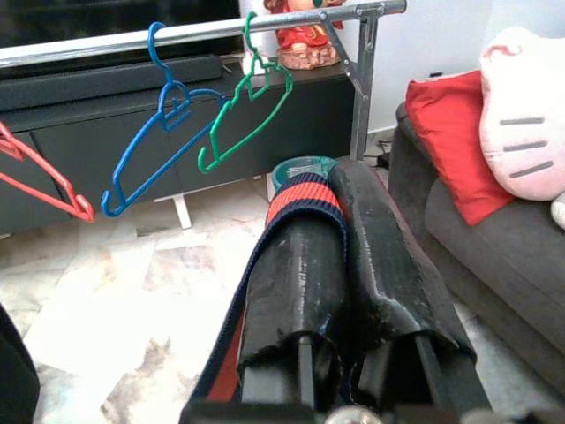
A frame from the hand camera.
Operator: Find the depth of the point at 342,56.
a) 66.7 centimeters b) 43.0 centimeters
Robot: a
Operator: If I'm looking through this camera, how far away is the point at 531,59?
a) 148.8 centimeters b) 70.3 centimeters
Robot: b
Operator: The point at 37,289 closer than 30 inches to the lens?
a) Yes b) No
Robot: b
